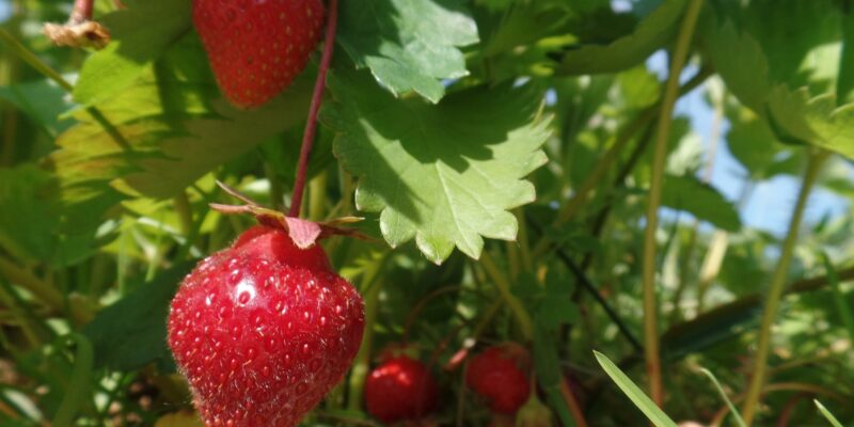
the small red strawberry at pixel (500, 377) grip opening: 2 centimeters
